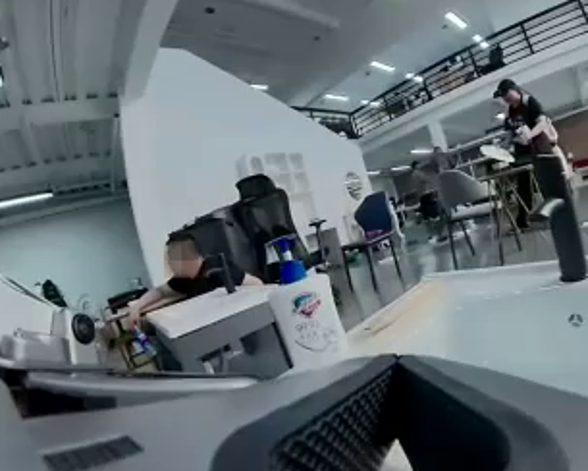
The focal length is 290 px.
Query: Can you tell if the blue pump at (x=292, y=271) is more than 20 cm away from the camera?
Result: yes
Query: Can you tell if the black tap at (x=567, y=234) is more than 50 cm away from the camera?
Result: no
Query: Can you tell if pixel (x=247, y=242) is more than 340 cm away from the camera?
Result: no
